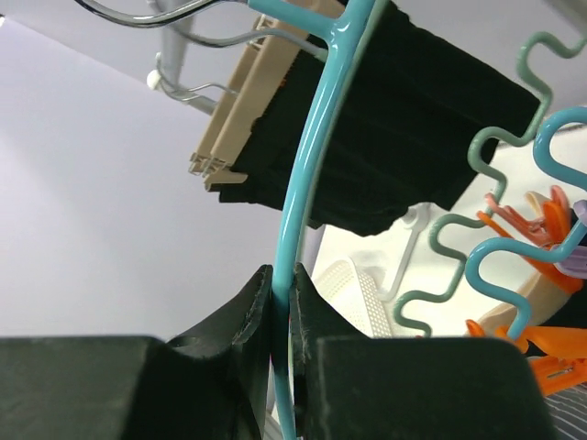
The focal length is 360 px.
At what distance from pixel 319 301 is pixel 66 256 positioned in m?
0.905

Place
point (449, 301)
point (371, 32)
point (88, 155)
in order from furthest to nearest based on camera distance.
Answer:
1. point (88, 155)
2. point (449, 301)
3. point (371, 32)

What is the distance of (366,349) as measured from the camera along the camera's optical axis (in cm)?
3.4

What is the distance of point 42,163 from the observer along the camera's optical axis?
2.668 feet

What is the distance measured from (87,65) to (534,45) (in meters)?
0.916

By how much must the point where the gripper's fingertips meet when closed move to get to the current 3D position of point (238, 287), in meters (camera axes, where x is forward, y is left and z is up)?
(0.861, 0.154, -0.161)

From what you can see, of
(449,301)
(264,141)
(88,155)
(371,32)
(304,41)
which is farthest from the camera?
(88,155)

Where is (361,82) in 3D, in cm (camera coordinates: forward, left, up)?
(31.2, -5.7, 12.2)

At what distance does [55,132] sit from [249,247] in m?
0.544

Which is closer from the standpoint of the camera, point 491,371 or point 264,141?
point 491,371

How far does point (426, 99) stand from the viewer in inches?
12.33

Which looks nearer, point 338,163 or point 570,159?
point 338,163

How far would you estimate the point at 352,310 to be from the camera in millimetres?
849

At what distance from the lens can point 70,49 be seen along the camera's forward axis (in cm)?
84.6

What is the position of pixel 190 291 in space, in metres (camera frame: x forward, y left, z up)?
(0.951, 0.276, -0.182)

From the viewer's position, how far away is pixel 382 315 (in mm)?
727

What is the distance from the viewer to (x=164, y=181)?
3.053 ft

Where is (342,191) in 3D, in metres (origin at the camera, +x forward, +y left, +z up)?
(0.442, -0.058, 0.039)

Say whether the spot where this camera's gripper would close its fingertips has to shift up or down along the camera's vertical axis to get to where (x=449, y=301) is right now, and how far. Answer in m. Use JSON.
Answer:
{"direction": "down", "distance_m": 0.120}

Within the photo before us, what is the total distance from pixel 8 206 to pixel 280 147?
2.369 ft

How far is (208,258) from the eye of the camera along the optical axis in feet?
3.195

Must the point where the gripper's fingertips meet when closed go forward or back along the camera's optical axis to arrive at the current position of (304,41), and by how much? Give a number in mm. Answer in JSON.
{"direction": "forward", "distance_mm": 143}

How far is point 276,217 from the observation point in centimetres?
106.7

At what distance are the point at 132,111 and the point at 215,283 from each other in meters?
0.491

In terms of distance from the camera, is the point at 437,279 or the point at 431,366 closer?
the point at 431,366

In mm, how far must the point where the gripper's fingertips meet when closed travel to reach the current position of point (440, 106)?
248

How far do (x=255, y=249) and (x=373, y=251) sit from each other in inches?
13.55
